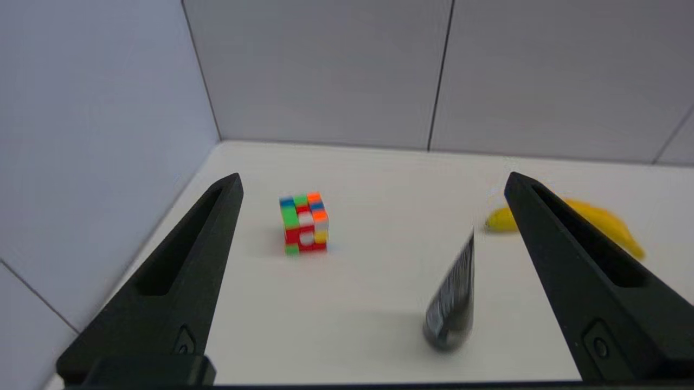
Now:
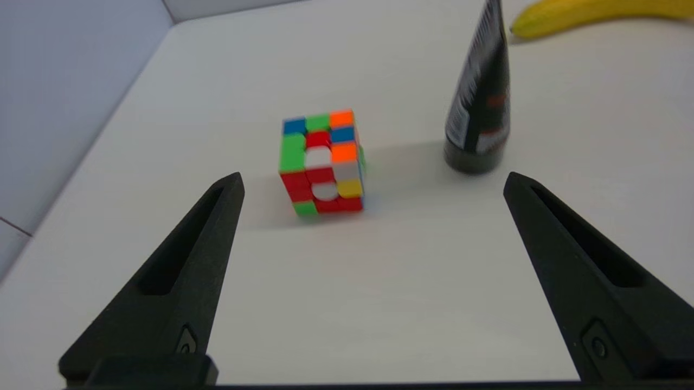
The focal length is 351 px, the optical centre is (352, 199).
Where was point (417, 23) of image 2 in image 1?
[418, 191]
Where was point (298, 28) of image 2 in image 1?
[323, 171]
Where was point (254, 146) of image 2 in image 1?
[277, 284]
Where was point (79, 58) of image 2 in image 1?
[150, 180]
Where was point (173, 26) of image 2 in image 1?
[220, 142]
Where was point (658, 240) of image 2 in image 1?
out of view
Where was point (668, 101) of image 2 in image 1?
hidden
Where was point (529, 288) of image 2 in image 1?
out of view
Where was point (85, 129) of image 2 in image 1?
[138, 237]
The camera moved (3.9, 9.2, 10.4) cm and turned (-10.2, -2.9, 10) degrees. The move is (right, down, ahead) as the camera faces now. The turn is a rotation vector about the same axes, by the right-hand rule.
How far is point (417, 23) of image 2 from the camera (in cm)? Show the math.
Match in image 1: (418, 191)
Lens distortion: small
Without the rotation = (418, 191) rotated by (10.2, 2.9, -10) degrees = (430, 114)
Disparity in y = 114 - 23 = 91 px
Pixels from centre = 114 - 199 = -85 px
Depth = (focal length × move down - pixels from centre × move ahead) / disparity = (351 × 9.2 - (-85) × 10.4) / 91 = (3229.2 - (-884)) / 91 = 4113.2 / 91 = 45.2 cm
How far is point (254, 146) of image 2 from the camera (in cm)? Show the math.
Match in image 1: (277, 284)
Lens distortion: small
Without the rotation = (277, 284) rotated by (10.2, 2.9, -10) degrees = (307, 229)
Disparity in y = 229 - 146 = 83 px
Pixels from centre = 229 - 199 = 30 px
Depth = (focal length × move down - pixels from centre × move ahead) / disparity = (351 × 9.2 - 30 × 10.4) / 83 = (3229.2 - 312) / 83 = 2917.2 / 83 = 35.1 cm
